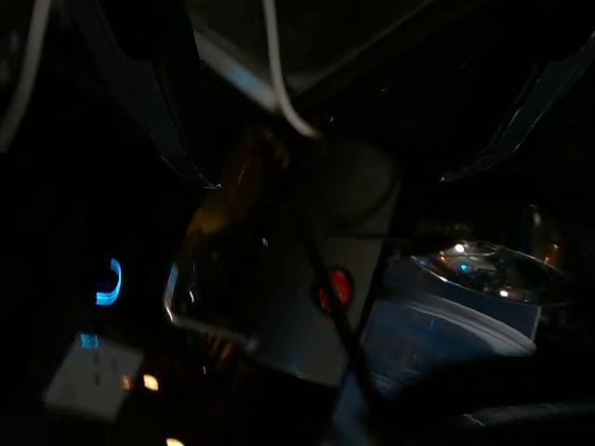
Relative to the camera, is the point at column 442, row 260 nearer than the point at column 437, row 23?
No
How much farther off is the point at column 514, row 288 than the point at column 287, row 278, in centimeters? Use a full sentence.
Behind the point at column 287, row 278, at a greater camera distance, sits the point at column 514, row 288, by 6.7 cm.
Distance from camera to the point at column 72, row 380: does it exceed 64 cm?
No
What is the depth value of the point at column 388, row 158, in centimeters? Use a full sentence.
In camera coordinates, the point at column 388, row 158 has a depth of 39.5 cm.
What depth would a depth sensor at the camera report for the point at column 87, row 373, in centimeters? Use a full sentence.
The point at column 87, row 373 appears at a camera distance of 43.8 cm.
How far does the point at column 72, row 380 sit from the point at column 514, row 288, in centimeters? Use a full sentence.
The direct distance between the point at column 514, row 288 and the point at column 72, row 380 works out to 53.2 cm.
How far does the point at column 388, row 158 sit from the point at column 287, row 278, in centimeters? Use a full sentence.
Measured in 3D, the distance from the point at column 287, row 278 to the point at column 388, row 158 is 16.7 cm.
